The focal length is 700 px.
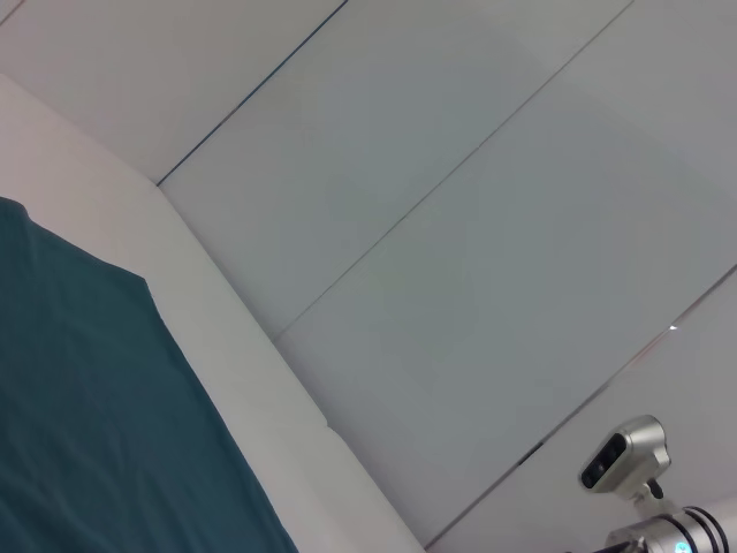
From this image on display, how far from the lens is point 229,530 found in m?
0.510

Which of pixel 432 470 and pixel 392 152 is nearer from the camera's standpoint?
pixel 432 470

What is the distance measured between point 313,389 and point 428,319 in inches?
7.97

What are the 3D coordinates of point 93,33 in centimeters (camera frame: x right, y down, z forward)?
(-38.3, -35.5, 101.5)

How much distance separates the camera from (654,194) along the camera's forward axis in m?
0.944

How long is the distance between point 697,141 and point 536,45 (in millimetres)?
283

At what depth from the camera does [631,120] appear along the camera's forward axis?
986 millimetres

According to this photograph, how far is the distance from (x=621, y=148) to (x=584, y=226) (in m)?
0.123

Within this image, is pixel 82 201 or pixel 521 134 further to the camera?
pixel 521 134

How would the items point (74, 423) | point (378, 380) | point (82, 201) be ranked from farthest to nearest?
point (378, 380) > point (82, 201) > point (74, 423)

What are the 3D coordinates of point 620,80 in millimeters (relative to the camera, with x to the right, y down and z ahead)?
(369, -287, 1010)

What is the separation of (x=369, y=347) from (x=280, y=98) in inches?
19.02

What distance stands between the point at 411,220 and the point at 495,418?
0.324 meters

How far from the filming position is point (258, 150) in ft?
3.993

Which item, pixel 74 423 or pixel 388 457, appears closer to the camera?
pixel 74 423

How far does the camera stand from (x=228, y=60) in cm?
117.0

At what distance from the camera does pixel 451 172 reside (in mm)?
1071

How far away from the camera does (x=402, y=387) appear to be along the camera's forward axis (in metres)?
0.996

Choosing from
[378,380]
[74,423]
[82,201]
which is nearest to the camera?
[74,423]

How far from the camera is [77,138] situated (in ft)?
3.438

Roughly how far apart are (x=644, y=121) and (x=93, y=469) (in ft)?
2.783

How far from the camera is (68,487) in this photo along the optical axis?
39.5 centimetres

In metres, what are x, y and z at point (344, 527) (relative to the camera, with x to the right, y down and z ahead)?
(-0.017, 0.251, 0.719)
